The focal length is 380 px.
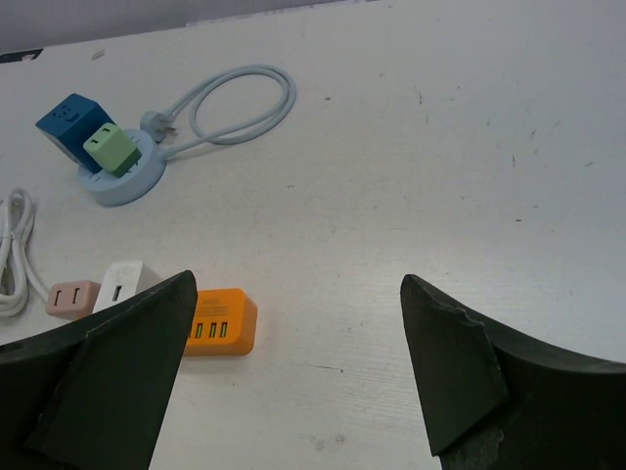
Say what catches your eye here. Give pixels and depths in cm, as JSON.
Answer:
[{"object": "white plug", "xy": [121, 282], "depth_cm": 28.4}, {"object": "pink plug", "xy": [69, 296], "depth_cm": 29.8}, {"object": "strip", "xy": [223, 324], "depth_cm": 31.3}]

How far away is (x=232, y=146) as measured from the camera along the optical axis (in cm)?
46.9

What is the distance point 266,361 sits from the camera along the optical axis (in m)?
0.318

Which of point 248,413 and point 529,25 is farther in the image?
point 529,25

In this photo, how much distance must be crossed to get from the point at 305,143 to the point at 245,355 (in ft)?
0.808

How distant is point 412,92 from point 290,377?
0.347 metres

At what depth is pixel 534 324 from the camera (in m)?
0.287

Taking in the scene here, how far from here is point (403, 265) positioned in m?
0.336

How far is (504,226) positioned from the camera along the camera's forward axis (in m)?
0.335

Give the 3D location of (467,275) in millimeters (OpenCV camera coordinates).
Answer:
(128, 29, 319)

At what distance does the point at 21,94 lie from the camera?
66.2 centimetres

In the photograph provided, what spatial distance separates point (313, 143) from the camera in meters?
0.441

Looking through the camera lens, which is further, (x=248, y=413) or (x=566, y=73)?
(x=566, y=73)

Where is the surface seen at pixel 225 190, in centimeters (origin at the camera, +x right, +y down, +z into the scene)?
(-9.9, -5.7, 43.2)

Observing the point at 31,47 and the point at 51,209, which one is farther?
the point at 31,47

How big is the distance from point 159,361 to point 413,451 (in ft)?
0.700

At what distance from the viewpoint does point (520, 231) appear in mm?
329

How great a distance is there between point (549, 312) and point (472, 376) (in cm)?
25.1
